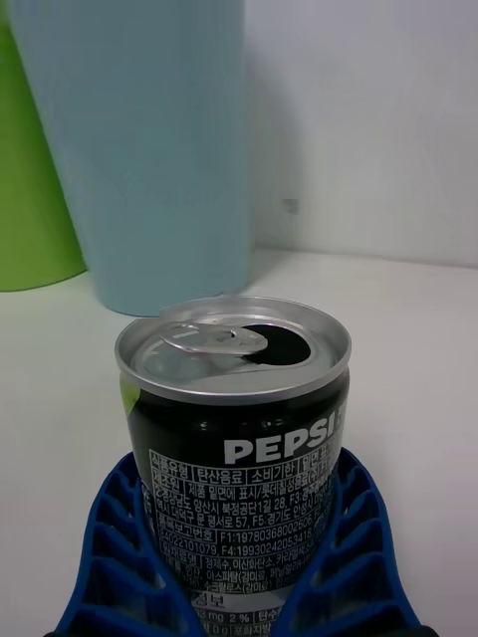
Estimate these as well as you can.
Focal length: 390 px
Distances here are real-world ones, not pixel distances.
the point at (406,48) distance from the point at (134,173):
23.2 cm
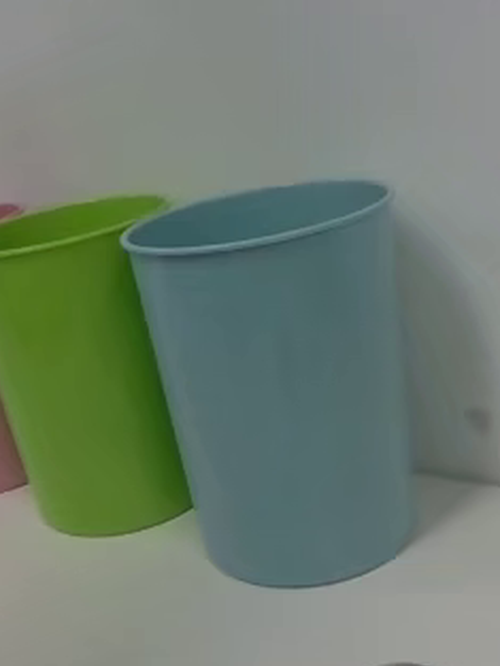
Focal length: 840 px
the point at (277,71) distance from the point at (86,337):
21.9 cm
